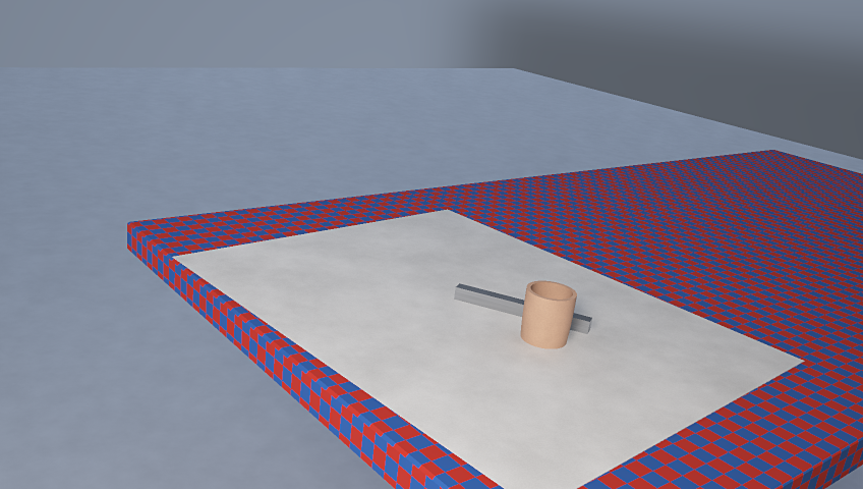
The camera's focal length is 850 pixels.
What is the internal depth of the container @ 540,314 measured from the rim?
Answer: 0.032 meters
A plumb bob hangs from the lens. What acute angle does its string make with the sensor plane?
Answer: 20°
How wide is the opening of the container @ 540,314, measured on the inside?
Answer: 0.032 meters
